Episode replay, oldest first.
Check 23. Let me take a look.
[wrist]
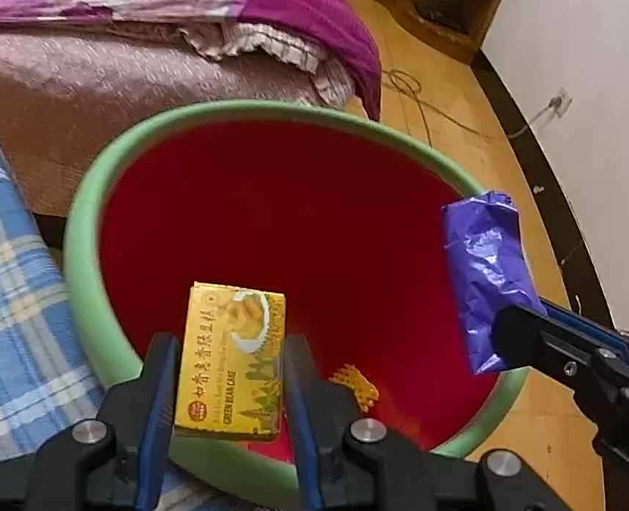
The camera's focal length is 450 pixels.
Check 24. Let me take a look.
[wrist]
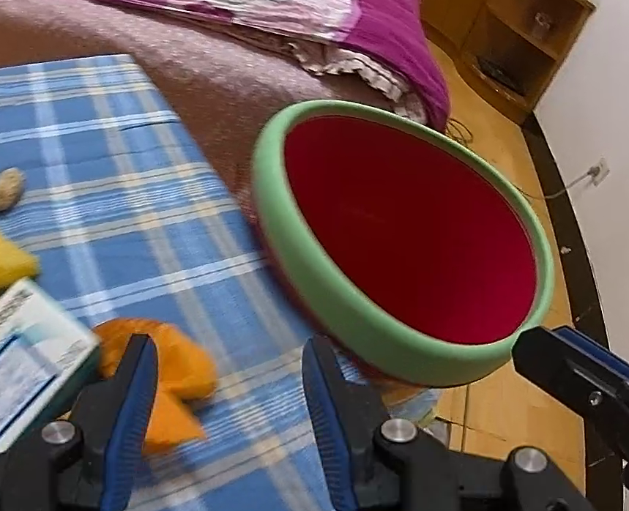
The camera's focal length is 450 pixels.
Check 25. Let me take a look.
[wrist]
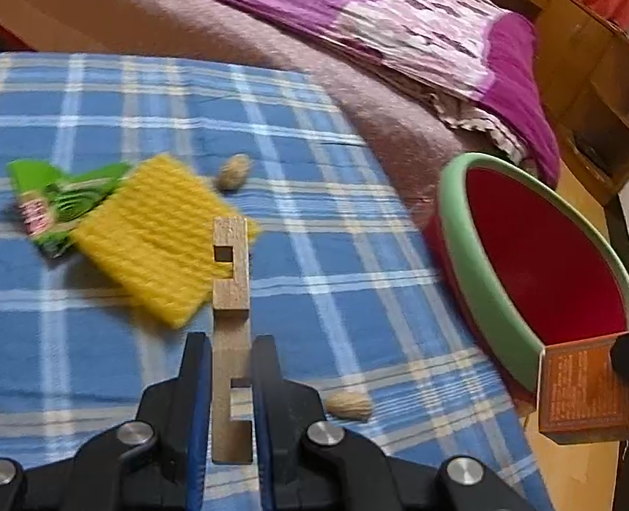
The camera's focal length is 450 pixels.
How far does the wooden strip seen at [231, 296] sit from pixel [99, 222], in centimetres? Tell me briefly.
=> Best guess: 11.6 centimeters.
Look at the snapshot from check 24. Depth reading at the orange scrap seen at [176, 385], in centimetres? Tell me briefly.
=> The depth is 18.3 centimeters.
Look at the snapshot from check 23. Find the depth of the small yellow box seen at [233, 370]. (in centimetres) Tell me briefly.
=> Roughly 11.3 centimeters from the viewpoint.
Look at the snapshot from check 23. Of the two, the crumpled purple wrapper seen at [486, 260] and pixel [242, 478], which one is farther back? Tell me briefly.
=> The crumpled purple wrapper seen at [486, 260], I'd say.
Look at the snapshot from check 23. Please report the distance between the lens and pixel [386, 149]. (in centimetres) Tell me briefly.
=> Maybe 30.4 centimeters.
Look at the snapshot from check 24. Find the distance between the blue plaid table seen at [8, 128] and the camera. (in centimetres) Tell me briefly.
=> That's 26.1 centimeters.
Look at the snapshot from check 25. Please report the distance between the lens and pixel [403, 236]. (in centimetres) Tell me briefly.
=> Around 34.0 centimeters.
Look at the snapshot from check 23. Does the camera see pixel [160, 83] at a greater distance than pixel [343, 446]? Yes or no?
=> Yes.
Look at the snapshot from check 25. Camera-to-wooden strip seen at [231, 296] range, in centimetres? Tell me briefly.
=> About 12.9 centimeters from the camera.
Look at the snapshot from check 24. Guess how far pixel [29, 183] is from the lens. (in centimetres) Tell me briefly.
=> 24.0 centimeters from the camera.
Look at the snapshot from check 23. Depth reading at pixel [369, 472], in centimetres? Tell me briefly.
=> It's about 7.4 centimeters away.
